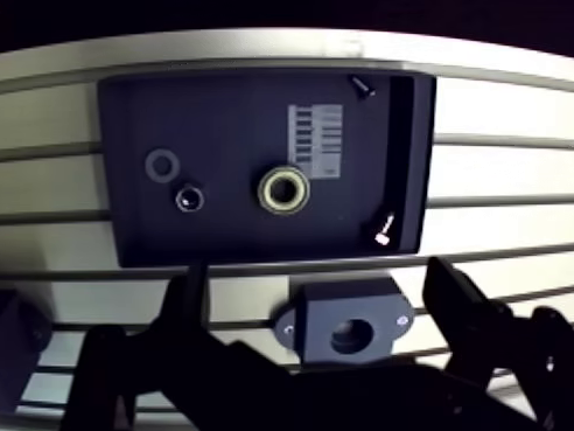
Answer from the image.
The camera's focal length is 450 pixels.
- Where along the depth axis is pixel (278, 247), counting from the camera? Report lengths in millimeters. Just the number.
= 319
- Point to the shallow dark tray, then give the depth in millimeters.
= (215, 113), 279 millimeters
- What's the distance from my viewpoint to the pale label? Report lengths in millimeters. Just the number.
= 294
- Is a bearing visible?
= yep
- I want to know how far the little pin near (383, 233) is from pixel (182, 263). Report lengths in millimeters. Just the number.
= 140
